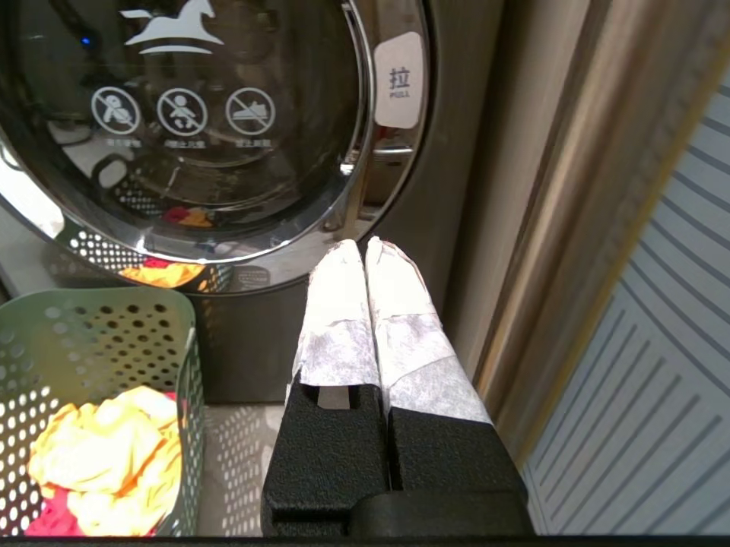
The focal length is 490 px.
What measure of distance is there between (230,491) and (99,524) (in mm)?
185

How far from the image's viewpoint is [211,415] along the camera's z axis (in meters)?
0.809

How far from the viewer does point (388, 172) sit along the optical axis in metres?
0.555

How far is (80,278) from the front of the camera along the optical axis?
0.639m

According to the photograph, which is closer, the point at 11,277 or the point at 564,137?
the point at 564,137

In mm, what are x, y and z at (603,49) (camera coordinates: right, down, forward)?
(211, -200, 454)

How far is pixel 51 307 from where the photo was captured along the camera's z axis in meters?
0.613

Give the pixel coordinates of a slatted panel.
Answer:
(708, 303)

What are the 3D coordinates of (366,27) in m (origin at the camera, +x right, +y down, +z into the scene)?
(-0.001, -0.227, 0.452)

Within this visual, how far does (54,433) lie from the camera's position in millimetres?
663

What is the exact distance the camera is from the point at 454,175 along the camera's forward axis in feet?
1.925

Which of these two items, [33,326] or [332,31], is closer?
[332,31]

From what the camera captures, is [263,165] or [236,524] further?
[236,524]

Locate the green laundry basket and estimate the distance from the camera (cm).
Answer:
(62, 334), 63.6 cm

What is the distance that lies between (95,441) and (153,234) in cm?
30.9

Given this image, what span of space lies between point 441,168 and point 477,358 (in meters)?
0.318

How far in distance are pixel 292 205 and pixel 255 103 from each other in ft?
0.422

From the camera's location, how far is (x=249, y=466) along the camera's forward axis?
29.43 inches

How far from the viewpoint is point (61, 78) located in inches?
18.24
